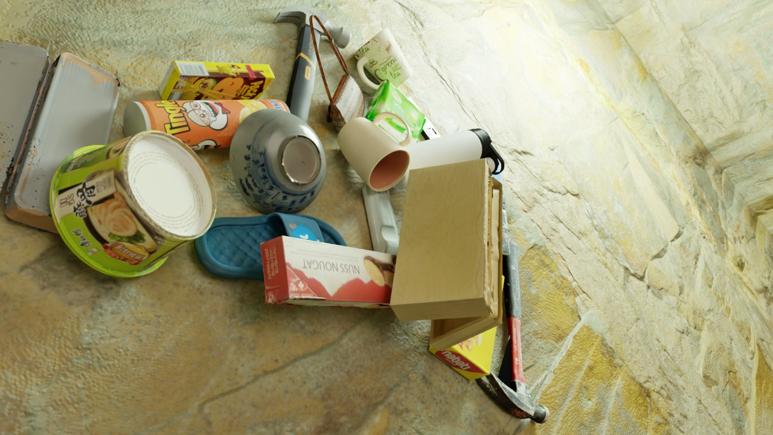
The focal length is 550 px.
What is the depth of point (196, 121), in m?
0.70
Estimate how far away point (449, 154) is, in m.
0.94
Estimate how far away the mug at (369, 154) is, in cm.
87.4
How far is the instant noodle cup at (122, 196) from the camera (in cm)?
57.3
